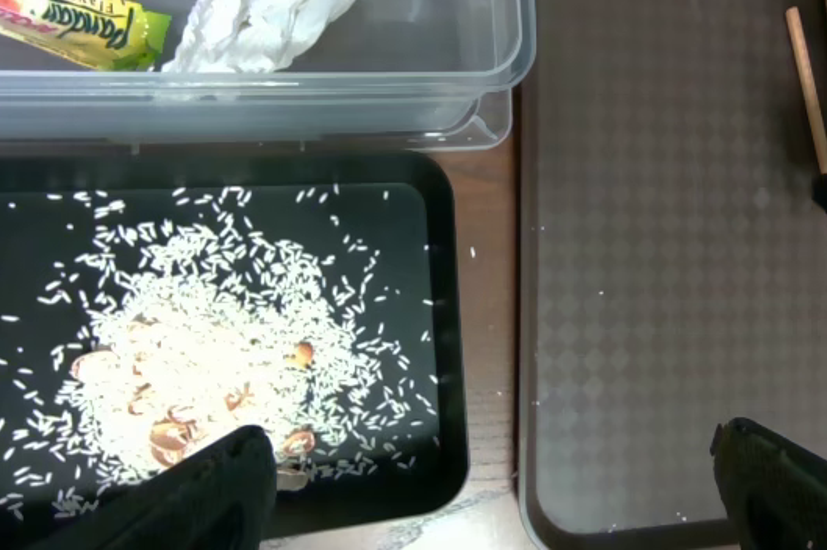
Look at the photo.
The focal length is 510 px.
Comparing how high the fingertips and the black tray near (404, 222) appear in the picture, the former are lower.
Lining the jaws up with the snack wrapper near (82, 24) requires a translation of 19.8 cm to the left and 7.2 cm up.
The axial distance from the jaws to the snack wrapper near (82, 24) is 20.0 cm.
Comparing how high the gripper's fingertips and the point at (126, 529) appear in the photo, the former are higher.
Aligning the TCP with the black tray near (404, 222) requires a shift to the left.
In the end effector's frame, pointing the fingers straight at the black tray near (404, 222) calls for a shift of 4.9 cm to the left and 3.3 cm down.
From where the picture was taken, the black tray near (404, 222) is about 29.5 cm away.
